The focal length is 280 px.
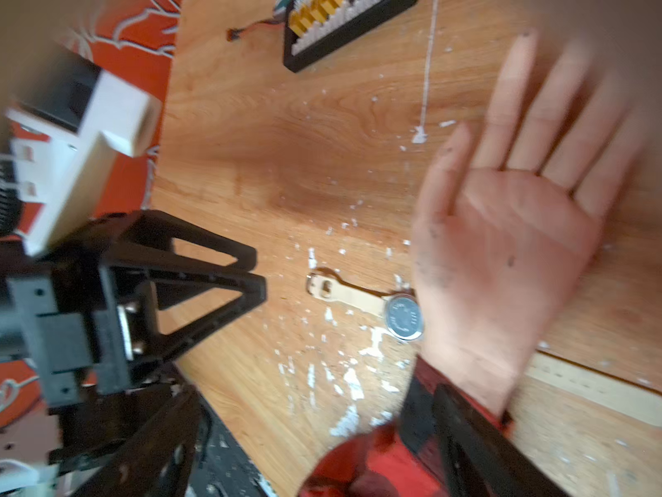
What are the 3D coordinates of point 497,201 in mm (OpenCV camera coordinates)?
(92, -25, 159)

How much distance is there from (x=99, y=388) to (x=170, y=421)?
0.256 feet

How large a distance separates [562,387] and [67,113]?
27.6cm

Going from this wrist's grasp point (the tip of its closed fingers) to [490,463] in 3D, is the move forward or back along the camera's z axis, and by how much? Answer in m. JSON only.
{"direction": "back", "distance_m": 0.026}

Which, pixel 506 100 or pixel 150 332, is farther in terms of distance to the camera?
pixel 506 100

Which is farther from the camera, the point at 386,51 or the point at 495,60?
the point at 386,51

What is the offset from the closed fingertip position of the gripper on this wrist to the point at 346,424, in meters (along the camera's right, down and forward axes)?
(0.018, 0.092, 0.147)

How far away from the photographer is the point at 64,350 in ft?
0.359

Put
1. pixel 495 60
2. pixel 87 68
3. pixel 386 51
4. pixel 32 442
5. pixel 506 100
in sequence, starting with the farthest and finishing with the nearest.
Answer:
pixel 32 442 → pixel 386 51 → pixel 495 60 → pixel 506 100 → pixel 87 68

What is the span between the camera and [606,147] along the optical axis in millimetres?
150

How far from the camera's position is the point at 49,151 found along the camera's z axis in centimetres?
11.8

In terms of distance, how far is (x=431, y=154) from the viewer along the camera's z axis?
0.212 meters

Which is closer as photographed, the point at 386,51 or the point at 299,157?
the point at 386,51

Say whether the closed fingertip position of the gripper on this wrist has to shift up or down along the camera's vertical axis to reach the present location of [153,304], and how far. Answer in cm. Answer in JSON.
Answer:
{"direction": "up", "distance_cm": 2.3}

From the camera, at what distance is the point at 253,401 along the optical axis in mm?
322

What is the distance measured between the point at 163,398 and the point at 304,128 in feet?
1.320

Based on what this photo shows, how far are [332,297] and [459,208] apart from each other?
0.136 meters

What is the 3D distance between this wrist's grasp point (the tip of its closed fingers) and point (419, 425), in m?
0.095

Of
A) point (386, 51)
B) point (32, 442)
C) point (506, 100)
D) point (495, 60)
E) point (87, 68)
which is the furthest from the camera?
point (32, 442)

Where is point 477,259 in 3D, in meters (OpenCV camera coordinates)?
(0.080, 0.005, 0.157)

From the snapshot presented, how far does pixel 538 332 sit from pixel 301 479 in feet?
0.812

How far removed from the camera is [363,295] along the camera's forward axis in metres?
0.241

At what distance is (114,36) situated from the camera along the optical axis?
0.509 metres

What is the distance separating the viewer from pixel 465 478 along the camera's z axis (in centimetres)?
8.4

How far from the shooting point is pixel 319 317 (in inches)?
10.60

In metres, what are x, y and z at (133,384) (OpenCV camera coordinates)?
(-0.094, 0.060, 0.128)

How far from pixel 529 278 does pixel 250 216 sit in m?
0.291
